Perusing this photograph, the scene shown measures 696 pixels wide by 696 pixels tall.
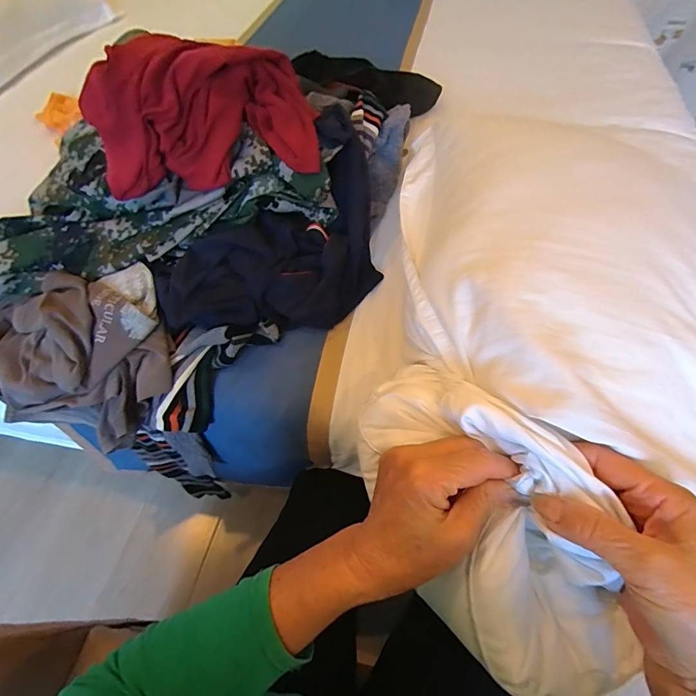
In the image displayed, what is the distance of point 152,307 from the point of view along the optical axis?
20.20 inches

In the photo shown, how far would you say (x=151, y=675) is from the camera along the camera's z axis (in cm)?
28.2

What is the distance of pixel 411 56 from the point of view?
38.80 inches

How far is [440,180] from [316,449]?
1.257 feet

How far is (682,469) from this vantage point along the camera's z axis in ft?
0.814

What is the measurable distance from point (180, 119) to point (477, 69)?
2.452 ft

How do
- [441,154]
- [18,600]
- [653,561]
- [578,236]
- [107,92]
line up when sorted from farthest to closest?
1. [18,600]
2. [441,154]
3. [107,92]
4. [578,236]
5. [653,561]

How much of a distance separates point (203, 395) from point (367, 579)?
33.8 centimetres

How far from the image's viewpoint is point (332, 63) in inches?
31.43

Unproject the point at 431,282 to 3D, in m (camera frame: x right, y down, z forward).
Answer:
(0.079, -0.062, 0.372)

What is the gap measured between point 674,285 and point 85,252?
0.686 meters

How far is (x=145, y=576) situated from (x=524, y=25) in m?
1.637

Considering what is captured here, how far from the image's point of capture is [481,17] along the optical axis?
1.045 m

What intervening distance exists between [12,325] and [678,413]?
75.1 centimetres

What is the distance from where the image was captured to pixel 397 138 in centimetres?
64.8

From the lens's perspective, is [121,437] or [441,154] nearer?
[121,437]

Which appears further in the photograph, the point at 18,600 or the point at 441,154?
the point at 18,600

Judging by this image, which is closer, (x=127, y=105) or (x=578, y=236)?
(x=578, y=236)

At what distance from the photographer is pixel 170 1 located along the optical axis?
4.165 ft

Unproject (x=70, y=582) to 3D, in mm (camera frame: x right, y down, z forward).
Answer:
(-640, 541, 910)

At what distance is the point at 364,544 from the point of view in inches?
10.52

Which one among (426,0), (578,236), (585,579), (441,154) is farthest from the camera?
(426,0)

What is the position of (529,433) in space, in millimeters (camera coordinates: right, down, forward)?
(116, 55, 252)
